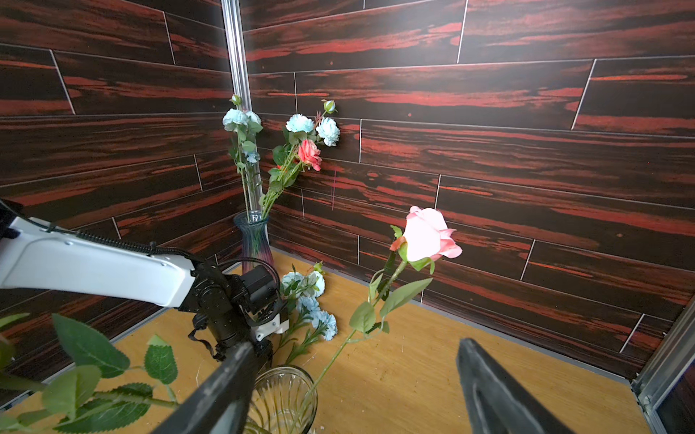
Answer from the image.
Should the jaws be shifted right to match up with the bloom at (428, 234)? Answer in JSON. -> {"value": true}
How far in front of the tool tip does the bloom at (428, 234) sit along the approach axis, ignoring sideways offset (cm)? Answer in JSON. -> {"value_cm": 15.5}
